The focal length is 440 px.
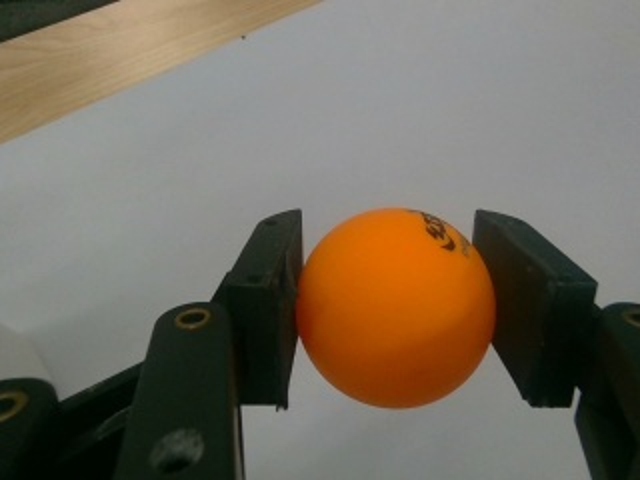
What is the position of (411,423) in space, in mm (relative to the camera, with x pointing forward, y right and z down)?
(211, 45, 90)

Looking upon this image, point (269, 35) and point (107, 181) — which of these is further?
point (269, 35)

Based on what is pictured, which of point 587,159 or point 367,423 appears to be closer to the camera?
point 367,423

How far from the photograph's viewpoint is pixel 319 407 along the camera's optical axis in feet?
0.696

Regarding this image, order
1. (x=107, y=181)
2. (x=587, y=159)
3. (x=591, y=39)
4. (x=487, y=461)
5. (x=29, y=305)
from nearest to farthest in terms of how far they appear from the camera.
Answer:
(x=487, y=461) → (x=29, y=305) → (x=107, y=181) → (x=587, y=159) → (x=591, y=39)

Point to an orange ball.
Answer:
[397, 305]

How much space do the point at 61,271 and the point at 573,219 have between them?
30.0 centimetres

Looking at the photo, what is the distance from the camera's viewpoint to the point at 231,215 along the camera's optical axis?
0.253 metres

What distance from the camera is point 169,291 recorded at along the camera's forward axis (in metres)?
0.234

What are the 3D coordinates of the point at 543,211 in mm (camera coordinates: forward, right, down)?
(266, 141, -18)

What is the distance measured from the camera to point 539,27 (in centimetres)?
33.7

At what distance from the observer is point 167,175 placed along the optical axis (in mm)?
263

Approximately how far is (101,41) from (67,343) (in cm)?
22.9

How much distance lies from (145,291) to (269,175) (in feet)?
0.314

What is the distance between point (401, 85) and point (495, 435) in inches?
8.97

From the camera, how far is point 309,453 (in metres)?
0.203

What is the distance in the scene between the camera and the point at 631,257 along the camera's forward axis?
0.843ft

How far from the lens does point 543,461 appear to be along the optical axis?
0.675 ft
